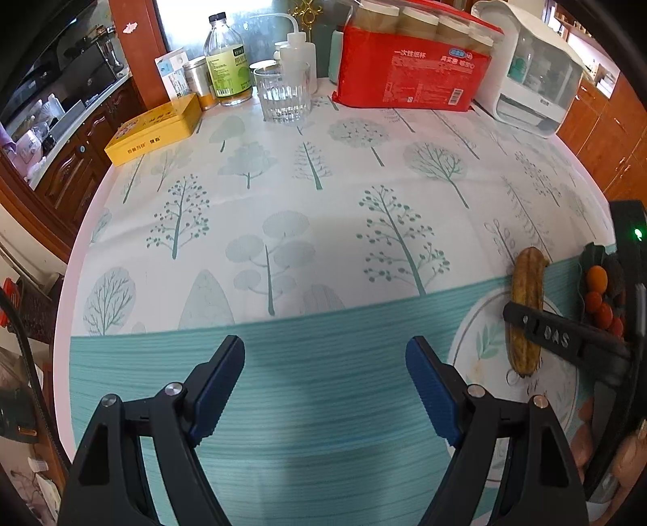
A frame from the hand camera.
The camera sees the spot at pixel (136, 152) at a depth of 31.1 centimeters.
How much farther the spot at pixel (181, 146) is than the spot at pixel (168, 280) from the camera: 10.4 centimeters.
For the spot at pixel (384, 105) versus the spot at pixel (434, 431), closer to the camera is the spot at pixel (434, 431).
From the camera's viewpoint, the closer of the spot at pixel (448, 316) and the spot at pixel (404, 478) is the spot at pixel (404, 478).
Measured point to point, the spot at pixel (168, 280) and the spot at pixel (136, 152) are 30.2 centimeters apart.
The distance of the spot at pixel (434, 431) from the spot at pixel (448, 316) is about 9.9 centimeters.
